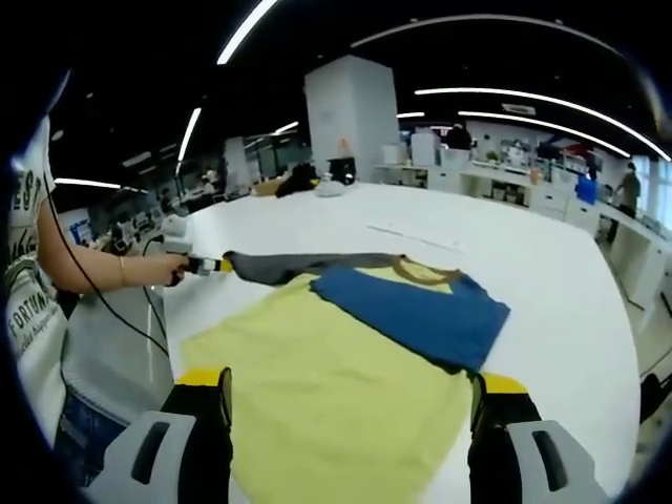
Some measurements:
> Estimate depth: the blue panel at column 415, row 313.
Options: 301 mm | 80 mm | 125 mm | 194 mm
301 mm
> Is the spot at column 186, row 154 farther from the camera than the spot at column 247, row 424, or is it the other way around?
Options: the spot at column 186, row 154 | the spot at column 247, row 424
the spot at column 186, row 154
> So how far is the garment at column 347, row 390 from the blue panel at column 415, row 313?
Options: 664 mm | 145 mm | 311 mm
145 mm
> the depth at the garment at column 347, row 390?
Options: 217 mm | 305 mm
217 mm
